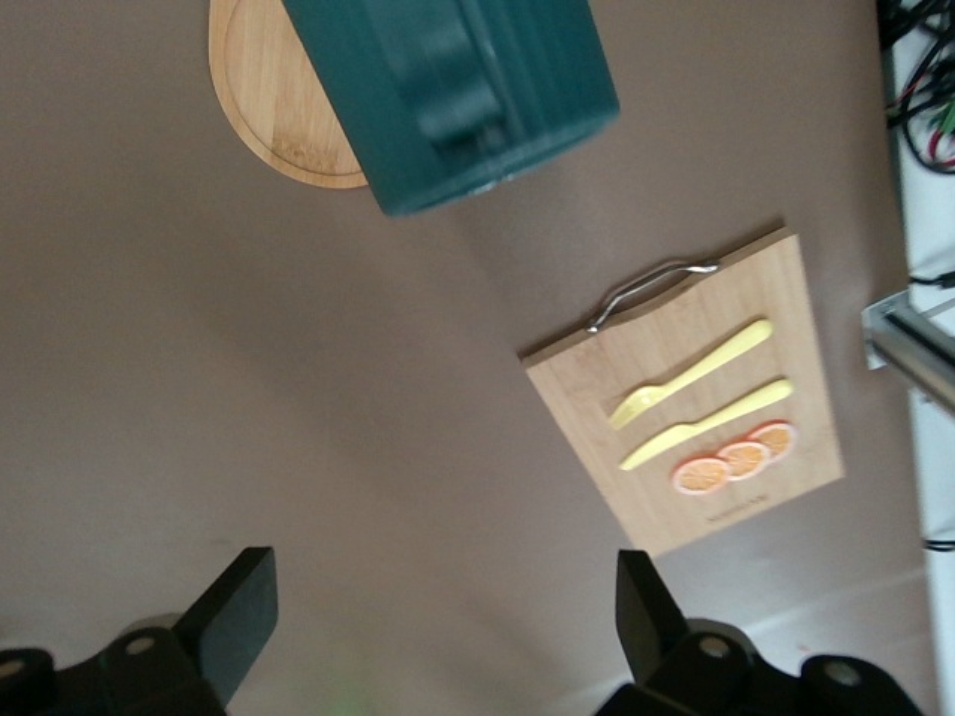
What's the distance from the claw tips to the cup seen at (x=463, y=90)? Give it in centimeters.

13.0 cm in a straight line.

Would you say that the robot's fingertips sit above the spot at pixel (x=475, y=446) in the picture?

No.

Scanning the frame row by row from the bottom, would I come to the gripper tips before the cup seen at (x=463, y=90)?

Yes.

